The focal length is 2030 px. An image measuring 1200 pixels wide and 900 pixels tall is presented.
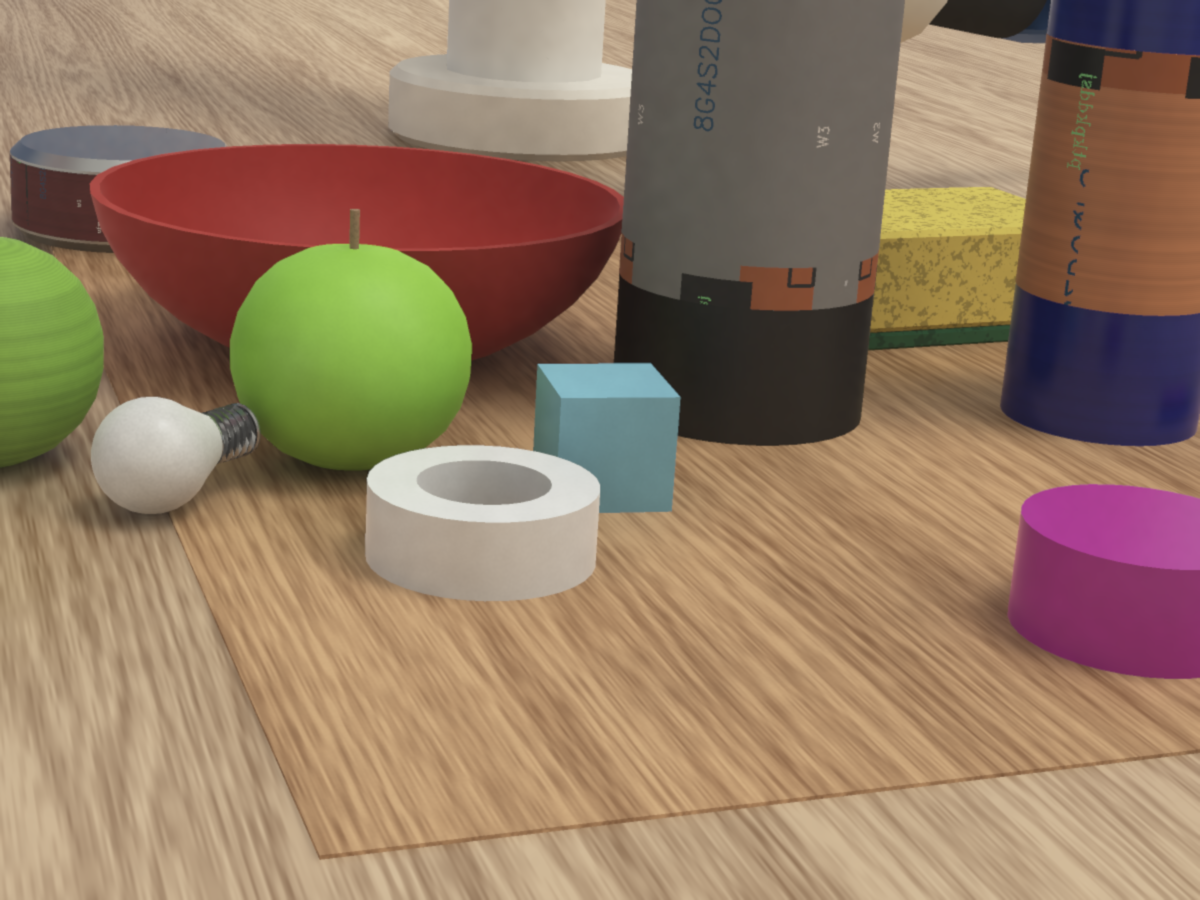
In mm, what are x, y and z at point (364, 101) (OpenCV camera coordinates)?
(-133, -197, 1150)

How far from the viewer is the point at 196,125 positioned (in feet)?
3.42

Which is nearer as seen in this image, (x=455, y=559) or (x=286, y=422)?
(x=455, y=559)

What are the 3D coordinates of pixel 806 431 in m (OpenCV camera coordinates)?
(0.059, -0.005, 0.585)

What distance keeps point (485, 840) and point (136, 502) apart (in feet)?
0.56

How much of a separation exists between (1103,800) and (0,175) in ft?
2.12

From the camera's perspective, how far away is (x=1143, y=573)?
434mm

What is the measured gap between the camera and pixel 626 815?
1.207 ft

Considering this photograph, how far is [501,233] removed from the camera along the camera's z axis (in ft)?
2.32

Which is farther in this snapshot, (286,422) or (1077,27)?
(1077,27)

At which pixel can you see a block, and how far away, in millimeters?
(612, 430), 513 millimeters

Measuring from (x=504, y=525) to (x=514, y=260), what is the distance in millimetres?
148

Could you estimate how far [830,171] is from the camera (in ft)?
1.84

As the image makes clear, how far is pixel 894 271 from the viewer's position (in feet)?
2.24

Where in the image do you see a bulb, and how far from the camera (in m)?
(166, 450), 0.485 m

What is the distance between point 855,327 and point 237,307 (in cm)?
17.8

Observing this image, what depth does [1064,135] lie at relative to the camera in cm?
58.8

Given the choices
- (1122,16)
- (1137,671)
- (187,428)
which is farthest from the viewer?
(1122,16)

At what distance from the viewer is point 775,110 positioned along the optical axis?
0.55 meters
